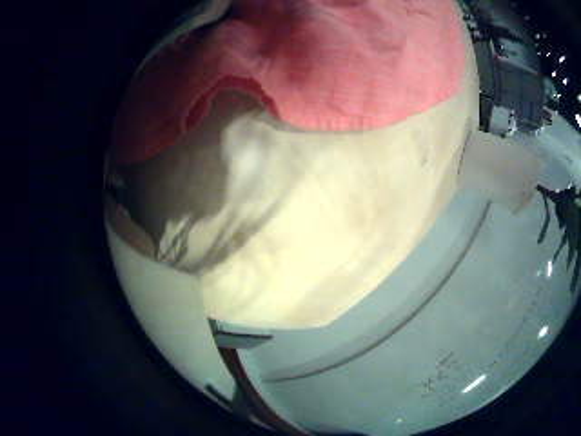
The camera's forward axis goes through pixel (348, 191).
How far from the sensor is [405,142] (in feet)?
0.43

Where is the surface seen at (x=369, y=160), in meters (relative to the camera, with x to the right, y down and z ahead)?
(0.018, -0.027, 0.115)

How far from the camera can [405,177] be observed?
158mm

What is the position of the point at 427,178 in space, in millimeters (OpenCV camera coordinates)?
(126, -21, 198)

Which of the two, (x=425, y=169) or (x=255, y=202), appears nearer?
(x=255, y=202)

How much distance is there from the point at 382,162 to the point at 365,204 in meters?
0.04

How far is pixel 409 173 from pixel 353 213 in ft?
0.29

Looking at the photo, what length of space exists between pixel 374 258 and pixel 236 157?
224mm

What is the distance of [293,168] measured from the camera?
82mm

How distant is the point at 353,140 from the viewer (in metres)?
0.10

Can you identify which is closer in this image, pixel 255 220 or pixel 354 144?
pixel 255 220

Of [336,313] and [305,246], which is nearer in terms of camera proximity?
[305,246]

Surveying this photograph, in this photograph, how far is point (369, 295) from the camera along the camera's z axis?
25.20 inches

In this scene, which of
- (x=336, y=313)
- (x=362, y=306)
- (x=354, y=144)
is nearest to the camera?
(x=354, y=144)

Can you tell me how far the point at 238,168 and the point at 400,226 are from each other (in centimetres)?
21.7

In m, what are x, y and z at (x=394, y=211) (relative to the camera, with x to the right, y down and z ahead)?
(0.062, 0.026, 0.177)

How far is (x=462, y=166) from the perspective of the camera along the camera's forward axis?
0.29 meters

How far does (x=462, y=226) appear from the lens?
0.67 meters

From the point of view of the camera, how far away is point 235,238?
7.5 cm

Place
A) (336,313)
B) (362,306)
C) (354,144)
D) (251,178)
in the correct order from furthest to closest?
1. (362,306)
2. (336,313)
3. (354,144)
4. (251,178)

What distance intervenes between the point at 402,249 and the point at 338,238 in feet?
0.66

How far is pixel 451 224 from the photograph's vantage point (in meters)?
0.70

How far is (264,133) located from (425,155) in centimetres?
18.3
